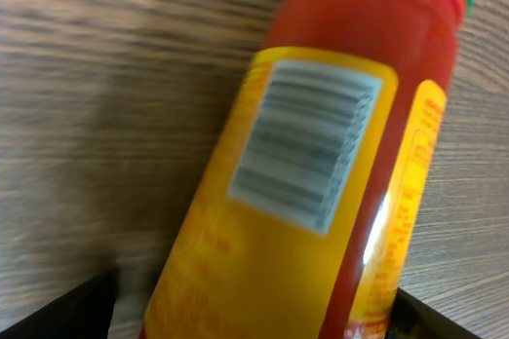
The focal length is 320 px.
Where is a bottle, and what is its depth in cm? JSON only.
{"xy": [278, 282], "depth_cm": 6.4}
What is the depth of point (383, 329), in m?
0.074
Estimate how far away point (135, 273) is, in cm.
10.0
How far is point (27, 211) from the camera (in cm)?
8.2
